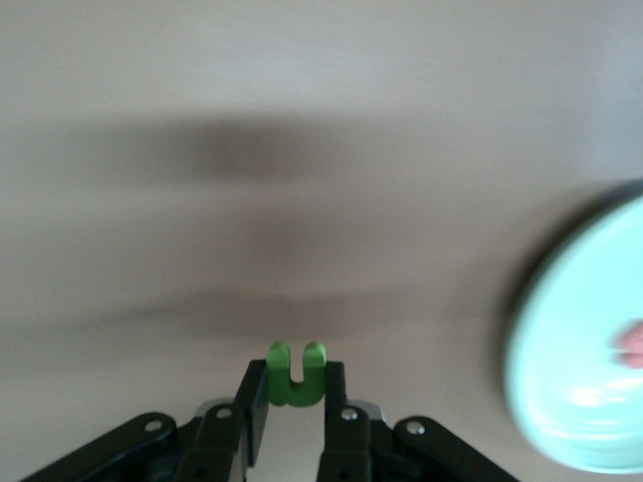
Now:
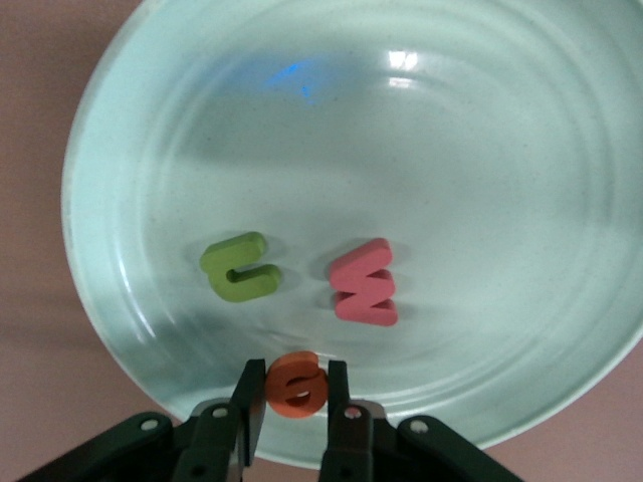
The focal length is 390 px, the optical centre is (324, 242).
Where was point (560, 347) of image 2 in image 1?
out of view
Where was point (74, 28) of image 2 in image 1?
[491, 255]
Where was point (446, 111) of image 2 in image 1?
out of view
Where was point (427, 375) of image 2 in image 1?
out of view
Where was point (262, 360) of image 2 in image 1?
on the gripper
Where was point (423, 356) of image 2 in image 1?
out of view
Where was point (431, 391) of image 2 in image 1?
out of view
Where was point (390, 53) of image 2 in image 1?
out of view
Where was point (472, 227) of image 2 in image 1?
out of view
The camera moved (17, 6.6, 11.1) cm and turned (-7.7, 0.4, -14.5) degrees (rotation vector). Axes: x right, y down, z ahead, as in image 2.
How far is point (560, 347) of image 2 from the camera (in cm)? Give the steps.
Same point in image 1: out of view, so can't triangulate
Depth by eye ≈ 15.3 cm
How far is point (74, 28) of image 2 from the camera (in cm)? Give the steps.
Same point in image 1: (491, 255)
Lens distortion: small
Without the rotation = (491, 255) rotated by (7.7, -0.4, 14.5) degrees = (485, 244)
Shift in x = 485 - 74 = 411 px
Pixels from centre = 485 - 324 = 161 px
Depth = (focal length · move right - pixels from centre · move ahead) / shift = (390 · 17 - 161 · 11.1) / 411 = (6630 - 1787.1) / 411 = 4842.9 / 411 = 11.8 cm
